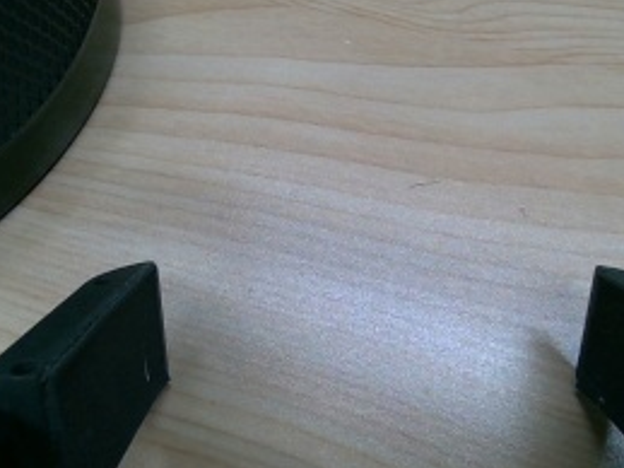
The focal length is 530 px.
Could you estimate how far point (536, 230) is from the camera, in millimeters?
about 116 millimeters
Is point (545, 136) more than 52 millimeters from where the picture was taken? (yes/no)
yes
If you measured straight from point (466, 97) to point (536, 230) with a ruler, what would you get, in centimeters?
about 4.2 centimeters
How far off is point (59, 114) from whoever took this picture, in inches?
about 4.7 inches
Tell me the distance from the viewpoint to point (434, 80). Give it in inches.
about 5.5 inches
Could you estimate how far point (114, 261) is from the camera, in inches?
about 4.5 inches
